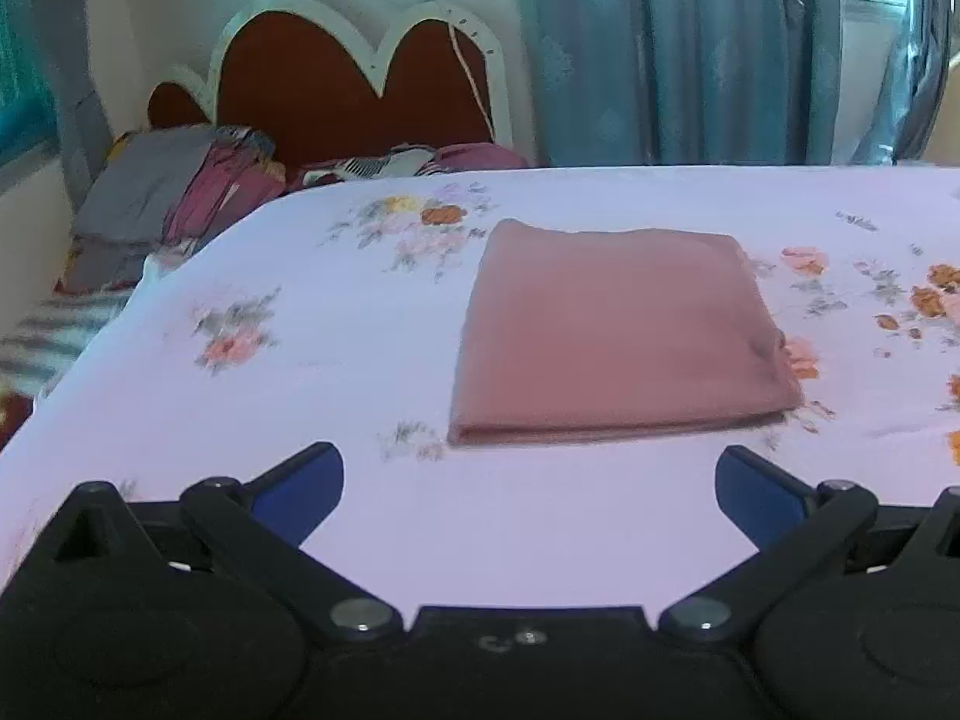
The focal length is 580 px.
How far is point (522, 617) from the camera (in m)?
0.060
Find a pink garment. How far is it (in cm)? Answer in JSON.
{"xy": [615, 331], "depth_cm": 43.8}
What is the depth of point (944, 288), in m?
0.489
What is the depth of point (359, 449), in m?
0.396
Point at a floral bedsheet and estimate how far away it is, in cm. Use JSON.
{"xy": [237, 408], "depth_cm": 43.6}
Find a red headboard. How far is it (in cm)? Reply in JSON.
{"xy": [345, 92], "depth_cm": 157.9}
